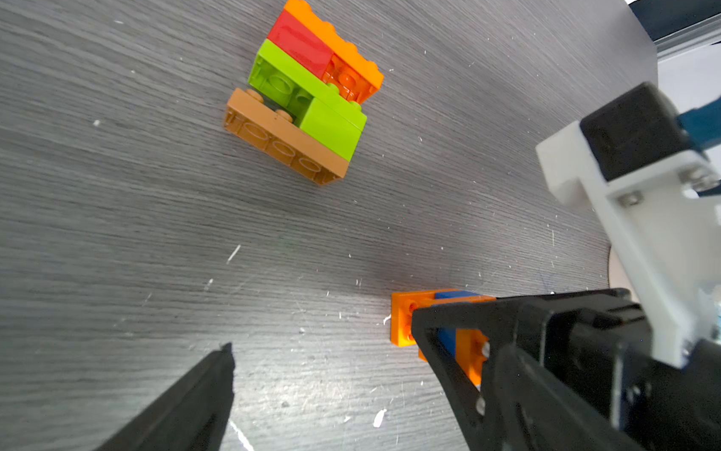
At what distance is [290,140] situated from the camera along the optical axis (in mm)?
138

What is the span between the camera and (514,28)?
0.994 ft

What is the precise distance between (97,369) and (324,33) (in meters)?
0.182

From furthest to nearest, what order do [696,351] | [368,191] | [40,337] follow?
[368,191] → [40,337] → [696,351]

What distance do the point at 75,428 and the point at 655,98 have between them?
0.843ft

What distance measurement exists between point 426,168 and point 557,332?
0.497 ft

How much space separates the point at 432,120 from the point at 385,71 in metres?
0.054

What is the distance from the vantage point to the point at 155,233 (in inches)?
5.31

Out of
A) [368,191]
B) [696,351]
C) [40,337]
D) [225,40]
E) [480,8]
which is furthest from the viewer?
[480,8]

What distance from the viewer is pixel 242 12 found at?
0.157 m

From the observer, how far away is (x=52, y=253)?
4.60 inches

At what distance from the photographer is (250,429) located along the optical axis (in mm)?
155

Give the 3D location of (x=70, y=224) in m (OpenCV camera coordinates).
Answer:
(-0.123, -0.001, 0.120)

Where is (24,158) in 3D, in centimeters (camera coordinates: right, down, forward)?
(-13.6, -2.6, 11.3)

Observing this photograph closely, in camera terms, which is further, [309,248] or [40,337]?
[309,248]

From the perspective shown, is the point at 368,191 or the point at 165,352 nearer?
the point at 165,352

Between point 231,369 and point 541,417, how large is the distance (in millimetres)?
96

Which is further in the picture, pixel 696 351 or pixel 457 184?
pixel 457 184

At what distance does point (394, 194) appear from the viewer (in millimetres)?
209

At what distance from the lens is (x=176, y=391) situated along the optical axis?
78 millimetres

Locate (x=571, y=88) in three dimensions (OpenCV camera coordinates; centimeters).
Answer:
(27.7, -16.9, 36.6)

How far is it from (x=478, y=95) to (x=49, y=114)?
0.967 ft

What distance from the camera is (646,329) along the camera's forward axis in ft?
0.314
